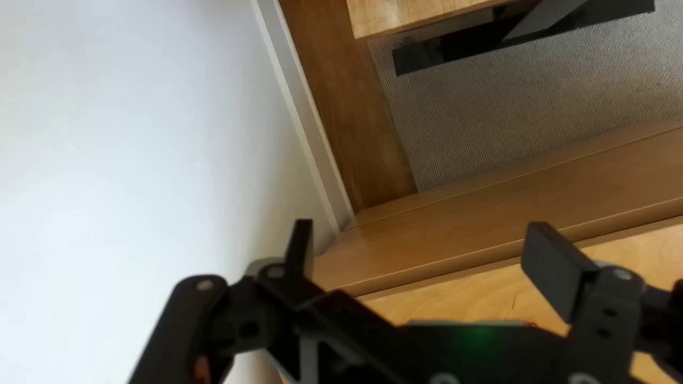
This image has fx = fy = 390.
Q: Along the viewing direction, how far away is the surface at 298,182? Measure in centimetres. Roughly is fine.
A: About 100 cm.
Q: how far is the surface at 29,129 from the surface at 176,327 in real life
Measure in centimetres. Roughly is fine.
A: About 41 cm.
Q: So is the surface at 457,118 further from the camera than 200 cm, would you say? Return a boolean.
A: False
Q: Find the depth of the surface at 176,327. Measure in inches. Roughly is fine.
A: About 4 in.
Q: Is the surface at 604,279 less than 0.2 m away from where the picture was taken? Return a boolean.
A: True
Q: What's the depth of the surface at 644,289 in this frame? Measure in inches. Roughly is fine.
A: About 4 in.
